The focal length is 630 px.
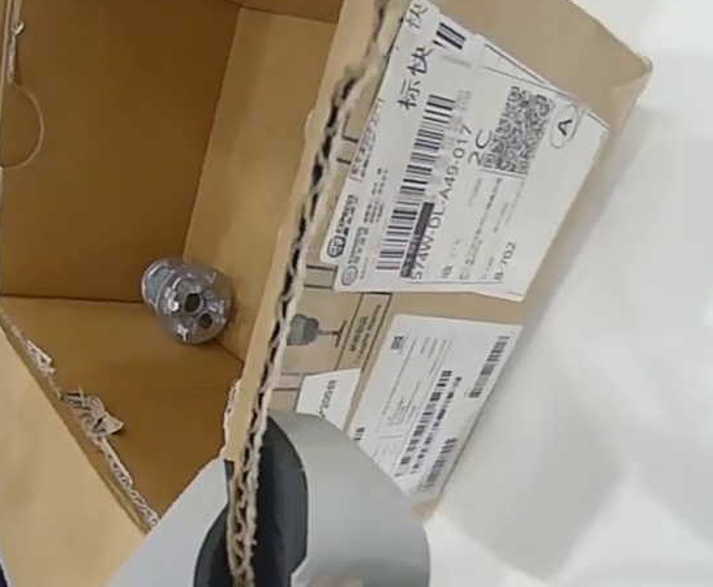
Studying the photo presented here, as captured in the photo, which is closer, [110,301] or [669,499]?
[669,499]

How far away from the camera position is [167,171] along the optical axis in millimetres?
468

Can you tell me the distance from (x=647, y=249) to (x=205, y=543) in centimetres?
25.9

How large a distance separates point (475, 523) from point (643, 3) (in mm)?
255

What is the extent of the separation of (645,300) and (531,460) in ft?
0.297

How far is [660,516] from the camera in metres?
0.275

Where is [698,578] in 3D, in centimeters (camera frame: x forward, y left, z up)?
(26.1, -14.3, -11.8)

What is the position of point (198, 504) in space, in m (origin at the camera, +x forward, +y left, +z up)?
(0.097, 0.026, -0.034)

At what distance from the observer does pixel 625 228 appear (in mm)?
303

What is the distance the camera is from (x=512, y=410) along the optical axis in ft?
1.066

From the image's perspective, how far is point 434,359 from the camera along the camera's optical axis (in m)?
0.263

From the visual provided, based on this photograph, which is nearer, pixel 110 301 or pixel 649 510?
pixel 649 510

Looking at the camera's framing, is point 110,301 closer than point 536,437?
No

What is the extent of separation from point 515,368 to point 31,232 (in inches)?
12.52

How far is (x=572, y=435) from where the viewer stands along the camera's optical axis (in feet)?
0.997

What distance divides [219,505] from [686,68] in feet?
0.933

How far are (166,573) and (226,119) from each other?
430mm

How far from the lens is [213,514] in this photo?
0.095m

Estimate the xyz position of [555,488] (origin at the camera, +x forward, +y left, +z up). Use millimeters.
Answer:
(305, -95, -94)

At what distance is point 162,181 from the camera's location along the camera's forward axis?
468 millimetres

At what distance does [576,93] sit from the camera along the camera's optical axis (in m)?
0.254
